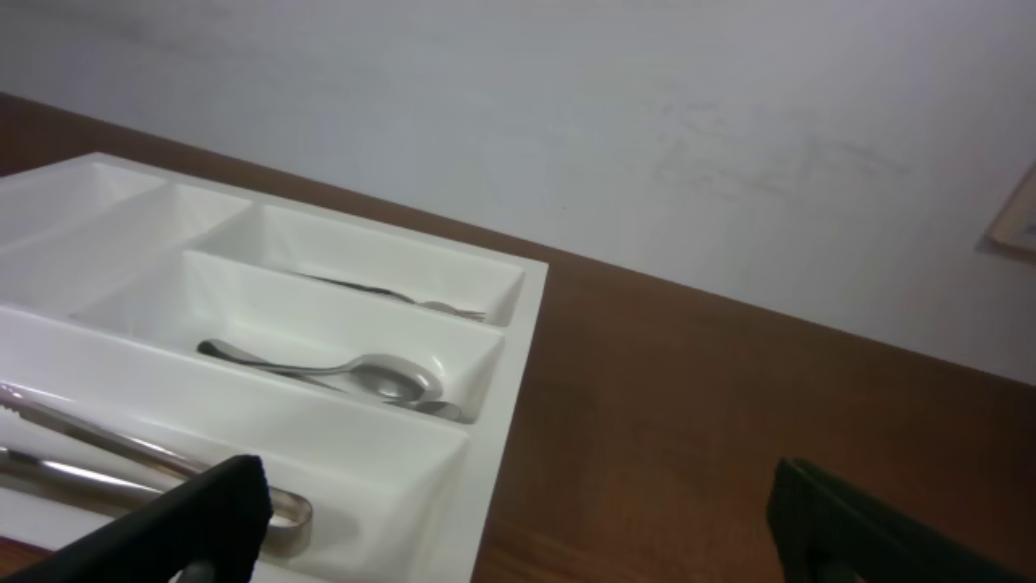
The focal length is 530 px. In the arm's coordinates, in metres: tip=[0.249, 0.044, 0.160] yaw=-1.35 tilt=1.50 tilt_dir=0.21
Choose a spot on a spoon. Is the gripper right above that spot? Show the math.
Spoon: at (390, 374)
Going straight down, the gripper lands: below the picture
Error right in the picture ≈ -0.053 m
Error up in the picture ≈ 0.223 m
Picture right, in the arm's axes = (cos(yaw), sin(yaw)) = (cos(-1.35), sin(-1.35)) = (0.219, -0.976)
Picture up, in the arm's axes = (-sin(yaw), cos(yaw)) = (0.976, 0.219)
Move = error right × picture right + error up × picture up = -0.053 × (0.219, -0.976) + 0.223 × (0.976, 0.219) = (0.206, 0.101) m
New position = tip + move = (0.249, 0.044) + (0.206, 0.101) = (0.455, 0.145) m
Length of the move = √(0.206² + 0.101²) = 0.229 m
Lined up (within 0.02 m)? 0.229 ≥ 0.02, so no
